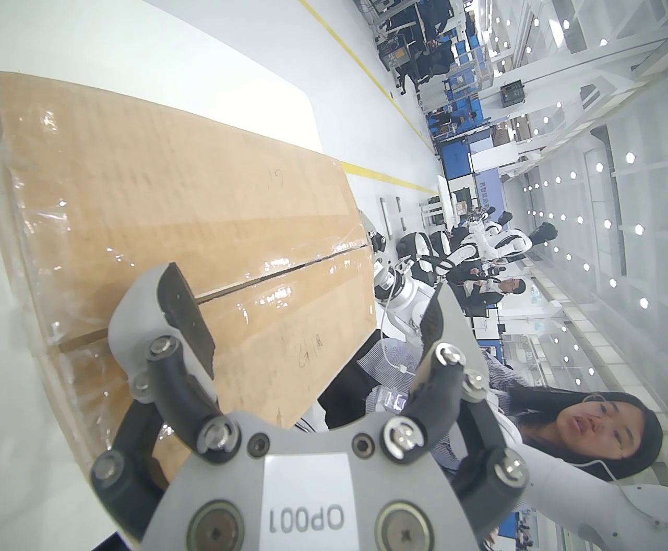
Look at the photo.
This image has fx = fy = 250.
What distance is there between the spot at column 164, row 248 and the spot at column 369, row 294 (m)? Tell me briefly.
About 0.26 m apart.

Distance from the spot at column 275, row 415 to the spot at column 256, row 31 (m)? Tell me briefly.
Around 2.12 m.

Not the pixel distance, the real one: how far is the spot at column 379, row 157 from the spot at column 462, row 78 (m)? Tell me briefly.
approx 5.23 m

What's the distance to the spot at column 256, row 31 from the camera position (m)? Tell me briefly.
Somewhere near 1.49 m.

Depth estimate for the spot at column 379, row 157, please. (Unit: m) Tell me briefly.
I'd say 3.20 m.

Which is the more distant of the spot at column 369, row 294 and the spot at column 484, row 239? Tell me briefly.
The spot at column 484, row 239, it's more distant.

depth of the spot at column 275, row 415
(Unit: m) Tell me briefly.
Estimated at 0.17 m.

